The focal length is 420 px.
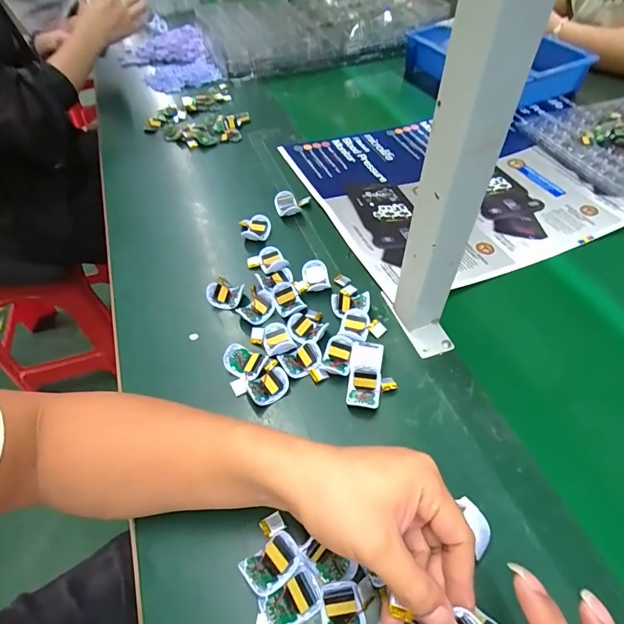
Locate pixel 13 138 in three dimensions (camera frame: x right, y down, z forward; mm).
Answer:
(-484, -280, 673)

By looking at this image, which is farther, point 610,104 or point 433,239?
point 610,104

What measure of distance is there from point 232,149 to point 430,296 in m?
0.474

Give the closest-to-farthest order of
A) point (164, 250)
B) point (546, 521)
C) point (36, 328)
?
point (546, 521)
point (164, 250)
point (36, 328)

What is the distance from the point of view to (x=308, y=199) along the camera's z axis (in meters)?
0.596

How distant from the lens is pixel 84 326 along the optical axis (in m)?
1.078

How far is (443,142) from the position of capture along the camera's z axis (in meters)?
0.291

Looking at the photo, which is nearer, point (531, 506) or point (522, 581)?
point (522, 581)

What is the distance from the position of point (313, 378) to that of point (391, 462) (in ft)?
0.544

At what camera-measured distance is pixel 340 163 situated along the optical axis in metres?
0.668

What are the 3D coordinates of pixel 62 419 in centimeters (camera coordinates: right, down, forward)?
(-19.6, 8.4, 32.6)

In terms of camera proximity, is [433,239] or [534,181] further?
[534,181]

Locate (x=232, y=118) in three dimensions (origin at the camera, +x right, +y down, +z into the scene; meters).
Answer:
(-0.141, -0.344, 0.740)

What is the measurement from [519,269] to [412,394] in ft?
0.800

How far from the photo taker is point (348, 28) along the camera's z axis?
869mm

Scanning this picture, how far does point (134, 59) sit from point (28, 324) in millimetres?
918

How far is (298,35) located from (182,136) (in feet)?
1.218

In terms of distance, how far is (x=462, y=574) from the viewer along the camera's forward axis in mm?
246

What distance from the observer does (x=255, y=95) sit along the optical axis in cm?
84.8

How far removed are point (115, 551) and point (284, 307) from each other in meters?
0.338

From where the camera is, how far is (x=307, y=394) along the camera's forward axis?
16.14 inches

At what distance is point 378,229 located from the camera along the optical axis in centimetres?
55.9

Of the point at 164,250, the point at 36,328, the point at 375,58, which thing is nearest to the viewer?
the point at 164,250
